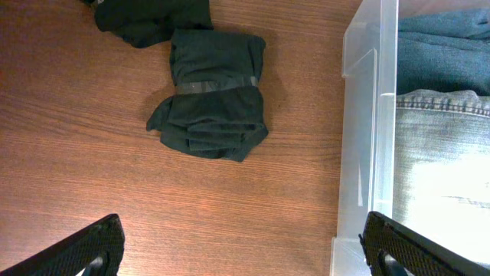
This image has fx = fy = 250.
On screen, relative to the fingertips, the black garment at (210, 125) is higher.
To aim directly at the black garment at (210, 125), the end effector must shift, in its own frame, down.
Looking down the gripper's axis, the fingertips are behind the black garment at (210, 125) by 19.3 cm.
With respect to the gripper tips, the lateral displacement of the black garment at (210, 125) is 4.1 cm to the left.
